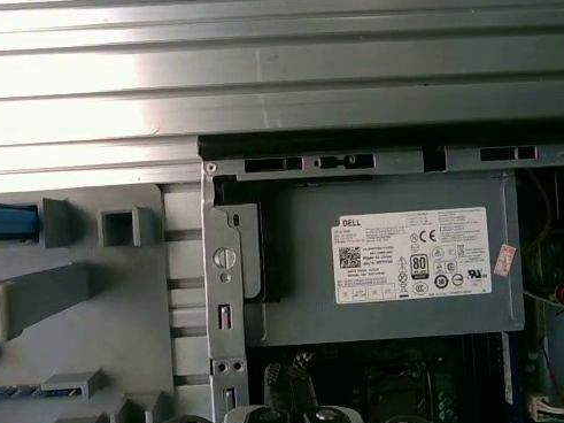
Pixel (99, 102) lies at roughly 37.0 cm from the camera.
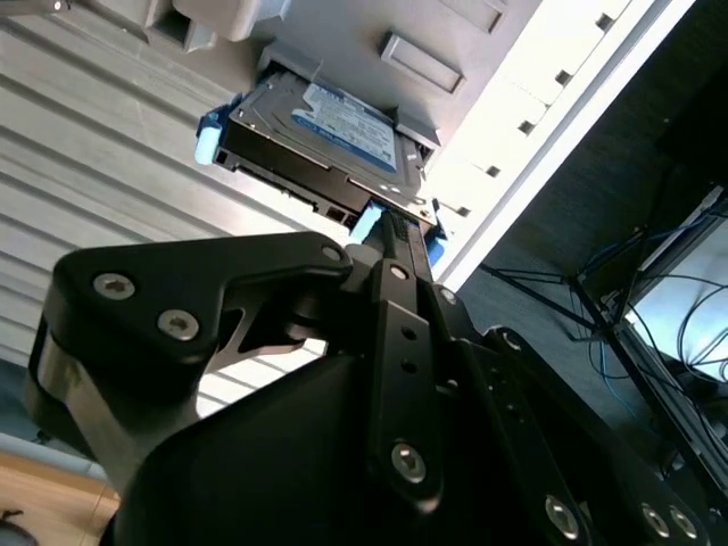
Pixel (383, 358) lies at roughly 8.2 cm from the camera.
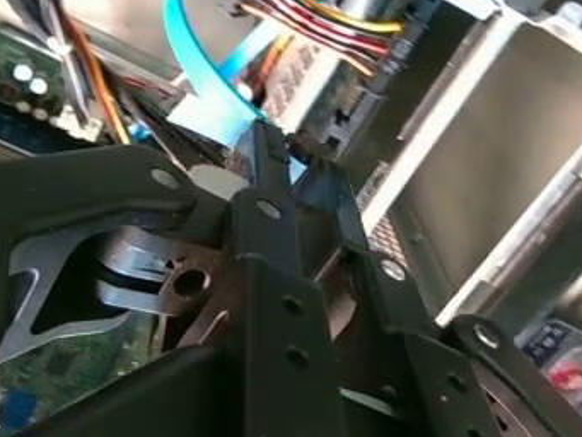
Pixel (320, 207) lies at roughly 14.1 cm from the camera.
